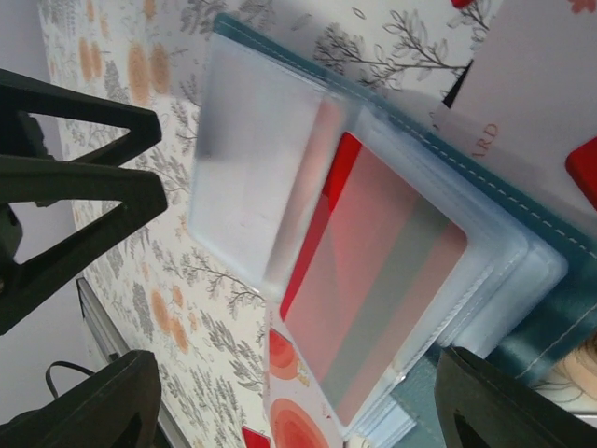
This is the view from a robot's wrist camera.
Pixel [135, 21] appears at a camera distance of 10.5 inches.
A string stretched from pixel [237, 263] to pixel [385, 217] would measure 3.4 inches.
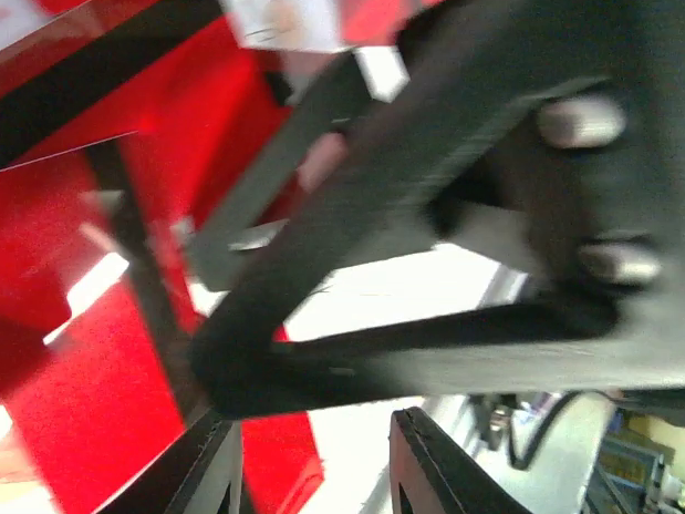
Pixel [585, 168] appears at a camera distance of 2.5 inches.
A string stretched from pixel [443, 191] to pixel [73, 248] would measure 3.9 inches.
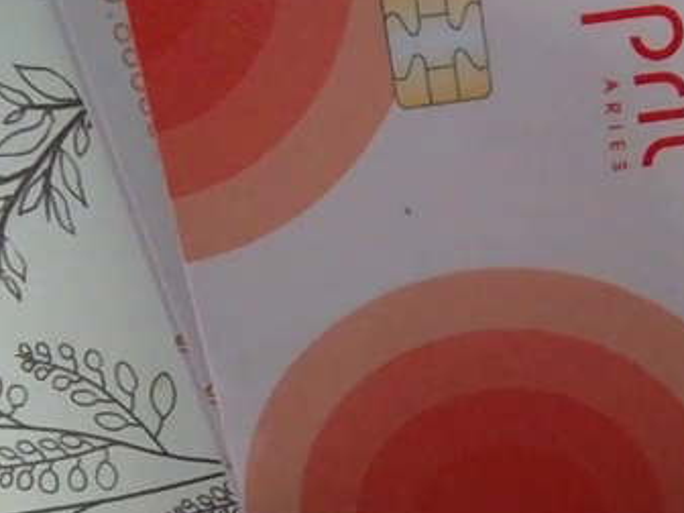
Pixel [577, 121] appears at a camera distance of 3.0 inches.
A string stretched from pixel [64, 121] to pixel [192, 452] would measure 1.4 inches.
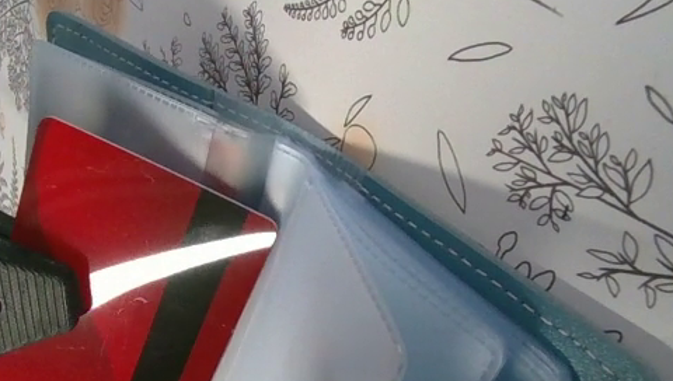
Pixel [373, 34] appears at a camera distance of 4.3 inches.
A string stretched from pixel [645, 118] to pixel [373, 34] would measure 2.0 inches.
